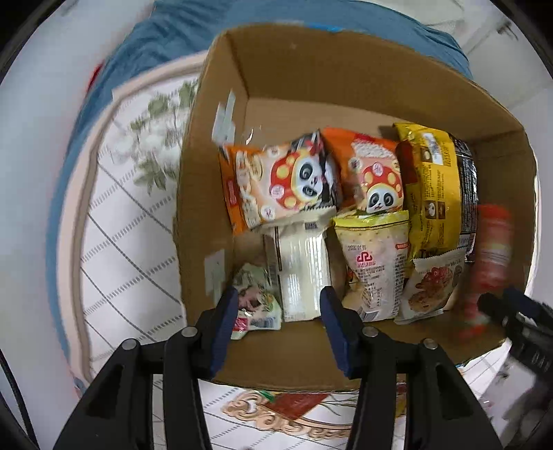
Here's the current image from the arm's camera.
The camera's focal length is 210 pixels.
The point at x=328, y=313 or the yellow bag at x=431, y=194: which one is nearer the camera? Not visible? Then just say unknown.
the point at x=328, y=313
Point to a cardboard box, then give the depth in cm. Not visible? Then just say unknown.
x=310, y=76, 15cm
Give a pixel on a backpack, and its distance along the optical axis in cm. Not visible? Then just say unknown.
unknown
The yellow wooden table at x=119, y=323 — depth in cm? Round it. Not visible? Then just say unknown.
unknown
